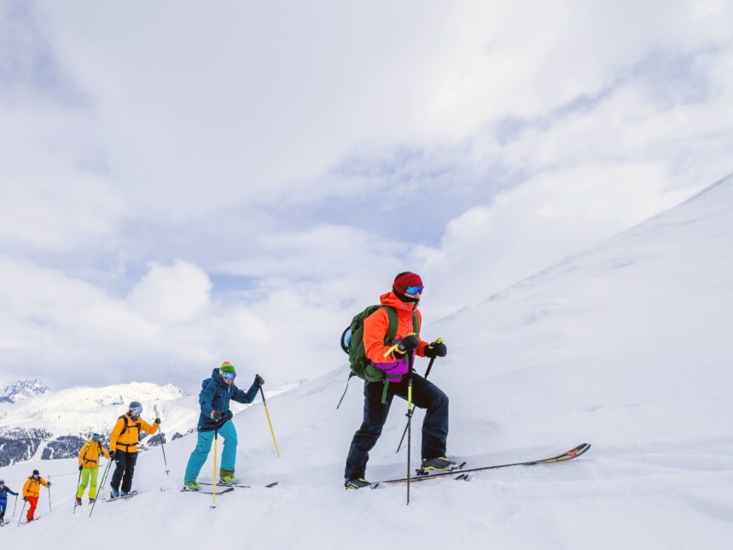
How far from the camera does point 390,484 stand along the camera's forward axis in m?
4.86

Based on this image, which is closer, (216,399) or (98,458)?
(216,399)

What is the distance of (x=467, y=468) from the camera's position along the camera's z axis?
4787 millimetres

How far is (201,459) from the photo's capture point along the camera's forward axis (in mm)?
7148

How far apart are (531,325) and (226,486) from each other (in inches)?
285

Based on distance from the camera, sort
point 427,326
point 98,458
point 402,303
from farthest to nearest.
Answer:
point 427,326 > point 98,458 > point 402,303

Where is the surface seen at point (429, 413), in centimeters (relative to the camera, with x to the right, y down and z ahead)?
(80, 177, 507)

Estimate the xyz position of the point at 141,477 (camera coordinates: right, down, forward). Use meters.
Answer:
(-6.74, 6.10, 11.54)

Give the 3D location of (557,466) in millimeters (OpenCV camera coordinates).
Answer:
(1845, 1861, 3915)

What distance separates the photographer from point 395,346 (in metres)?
4.55

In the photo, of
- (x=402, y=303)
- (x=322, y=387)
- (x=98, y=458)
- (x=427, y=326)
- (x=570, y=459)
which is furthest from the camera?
(x=427, y=326)

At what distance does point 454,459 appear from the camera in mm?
5143

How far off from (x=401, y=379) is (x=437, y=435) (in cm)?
83

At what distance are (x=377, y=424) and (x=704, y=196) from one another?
68.7 feet

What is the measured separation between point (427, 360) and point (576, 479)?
23.8 feet

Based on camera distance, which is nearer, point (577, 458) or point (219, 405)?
point (577, 458)

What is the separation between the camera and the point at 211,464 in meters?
8.73

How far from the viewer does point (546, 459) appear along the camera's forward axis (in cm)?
410

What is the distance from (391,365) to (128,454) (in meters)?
8.33

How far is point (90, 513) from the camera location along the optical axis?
765 centimetres

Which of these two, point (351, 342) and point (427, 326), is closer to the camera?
point (351, 342)

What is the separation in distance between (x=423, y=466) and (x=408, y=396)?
96cm

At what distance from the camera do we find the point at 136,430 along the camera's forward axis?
9.78 metres
